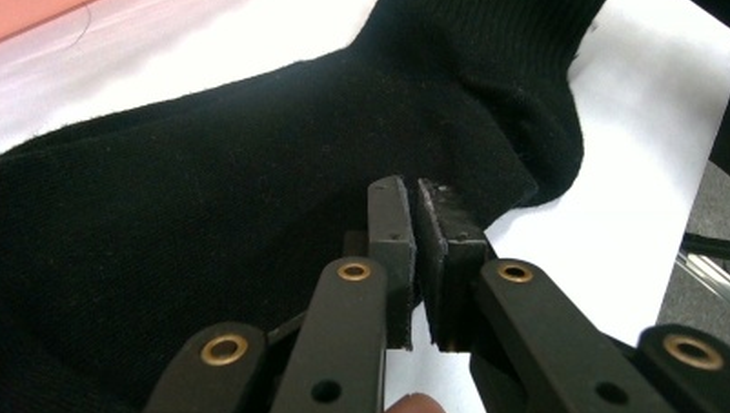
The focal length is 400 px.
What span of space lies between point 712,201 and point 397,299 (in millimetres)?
1553

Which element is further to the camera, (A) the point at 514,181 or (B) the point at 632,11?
(B) the point at 632,11

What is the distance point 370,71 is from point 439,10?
34mm

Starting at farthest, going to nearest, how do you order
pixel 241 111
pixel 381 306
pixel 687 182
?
pixel 687 182
pixel 241 111
pixel 381 306

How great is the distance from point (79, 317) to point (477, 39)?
0.137 m

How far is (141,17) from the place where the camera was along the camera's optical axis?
0.425 feet

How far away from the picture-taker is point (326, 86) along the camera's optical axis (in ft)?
0.386

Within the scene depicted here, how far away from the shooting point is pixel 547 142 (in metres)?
0.128

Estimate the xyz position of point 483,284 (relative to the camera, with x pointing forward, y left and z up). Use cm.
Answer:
(6.7, -2.0, -1.3)

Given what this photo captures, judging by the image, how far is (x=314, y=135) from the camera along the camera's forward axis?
10.6 cm

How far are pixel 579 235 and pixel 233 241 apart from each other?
114 millimetres

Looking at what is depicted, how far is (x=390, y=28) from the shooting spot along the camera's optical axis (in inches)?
5.20

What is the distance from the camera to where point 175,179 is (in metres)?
0.091

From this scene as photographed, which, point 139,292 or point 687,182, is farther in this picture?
point 687,182

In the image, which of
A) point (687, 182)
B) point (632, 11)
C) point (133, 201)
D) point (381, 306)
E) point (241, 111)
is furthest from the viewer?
point (632, 11)

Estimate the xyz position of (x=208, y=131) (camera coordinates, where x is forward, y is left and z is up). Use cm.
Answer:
(11.0, 4.3, 2.1)

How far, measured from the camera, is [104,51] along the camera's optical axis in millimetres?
120

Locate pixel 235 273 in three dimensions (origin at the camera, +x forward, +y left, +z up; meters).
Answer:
(0.087, 0.028, -0.015)

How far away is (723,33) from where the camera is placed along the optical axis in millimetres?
232

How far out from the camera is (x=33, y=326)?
0.245ft

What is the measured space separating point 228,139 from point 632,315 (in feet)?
0.443

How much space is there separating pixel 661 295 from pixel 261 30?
0.548 feet
